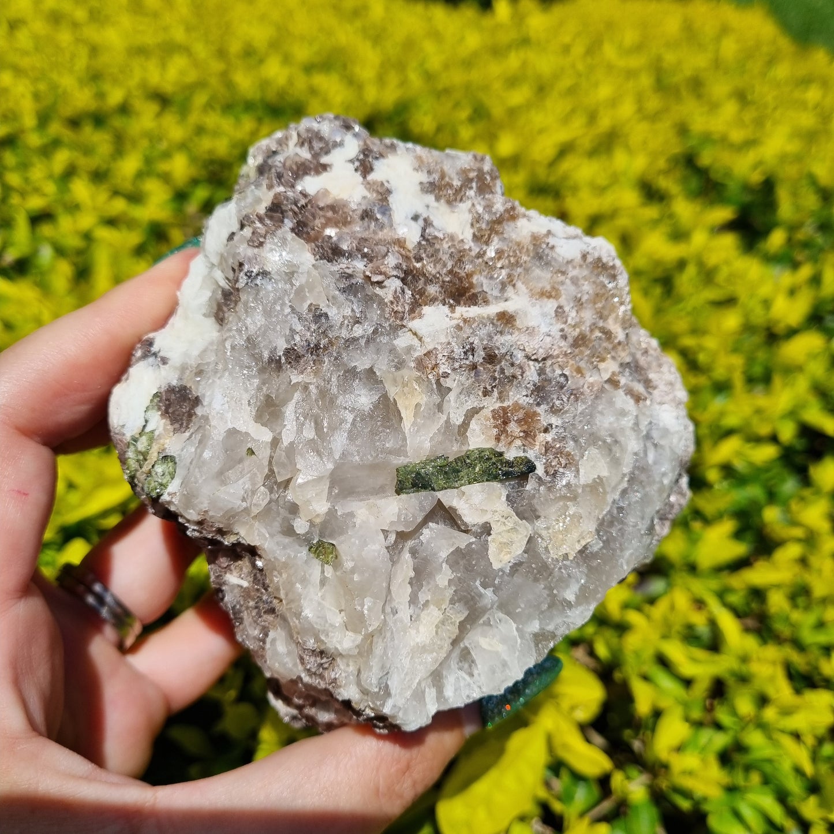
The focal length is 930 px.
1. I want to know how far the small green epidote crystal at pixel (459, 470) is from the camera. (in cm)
Around 15.9 centimetres.
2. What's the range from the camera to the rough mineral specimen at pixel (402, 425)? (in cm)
16.0 centimetres from the camera.
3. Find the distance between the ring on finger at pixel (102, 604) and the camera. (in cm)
The depth is 21.2 centimetres.
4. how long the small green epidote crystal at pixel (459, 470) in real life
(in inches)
That's around 0.9 inches.
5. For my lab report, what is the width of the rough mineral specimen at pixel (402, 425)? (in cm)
It measures about 10.5 centimetres.
